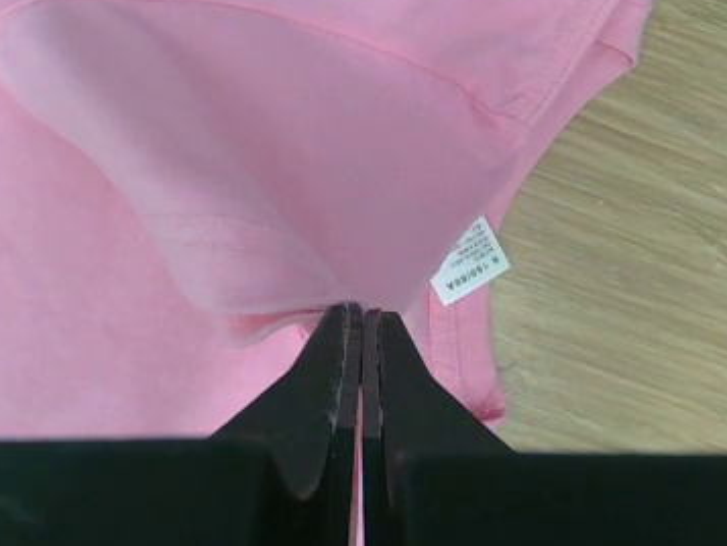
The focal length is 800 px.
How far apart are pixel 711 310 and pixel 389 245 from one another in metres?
0.136

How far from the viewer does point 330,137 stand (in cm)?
29.6

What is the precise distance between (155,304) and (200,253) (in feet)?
0.348

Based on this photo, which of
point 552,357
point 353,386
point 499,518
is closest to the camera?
point 499,518

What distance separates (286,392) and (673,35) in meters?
0.266

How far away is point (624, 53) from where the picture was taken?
302 mm

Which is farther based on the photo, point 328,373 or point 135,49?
point 135,49

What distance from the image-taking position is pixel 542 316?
1.048 feet

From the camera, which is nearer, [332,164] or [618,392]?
[332,164]

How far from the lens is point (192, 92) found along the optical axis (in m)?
0.291

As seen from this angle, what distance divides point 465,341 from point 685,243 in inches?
3.82

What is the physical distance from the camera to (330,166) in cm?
29.6

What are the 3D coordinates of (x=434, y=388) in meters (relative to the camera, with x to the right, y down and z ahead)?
(0.009, 0.015, 0.103)

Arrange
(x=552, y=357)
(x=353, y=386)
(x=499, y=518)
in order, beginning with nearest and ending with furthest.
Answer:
1. (x=499, y=518)
2. (x=353, y=386)
3. (x=552, y=357)

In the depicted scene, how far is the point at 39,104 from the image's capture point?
0.920 ft

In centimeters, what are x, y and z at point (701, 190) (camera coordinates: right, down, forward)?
(13.5, -3.3, 31.5)

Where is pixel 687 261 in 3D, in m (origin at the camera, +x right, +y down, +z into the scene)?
(0.131, -0.005, 0.319)

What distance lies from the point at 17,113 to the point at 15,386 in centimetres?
10.5

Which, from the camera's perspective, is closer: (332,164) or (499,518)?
(499,518)

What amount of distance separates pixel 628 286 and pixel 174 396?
0.186 meters

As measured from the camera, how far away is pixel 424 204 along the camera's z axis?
298 mm

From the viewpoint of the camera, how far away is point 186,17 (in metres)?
0.293

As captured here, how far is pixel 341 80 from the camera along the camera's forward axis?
11.68 inches
